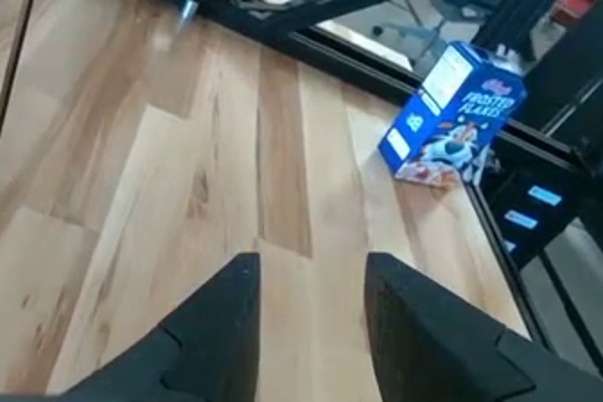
The overall length of the box at pixel column 469, row 96 works out to 5.1 inches.
The width across the box at pixel column 469, row 96 works out to 3.2 inches.
The box at pixel column 469, row 96 is at a depth of 18.8 inches.
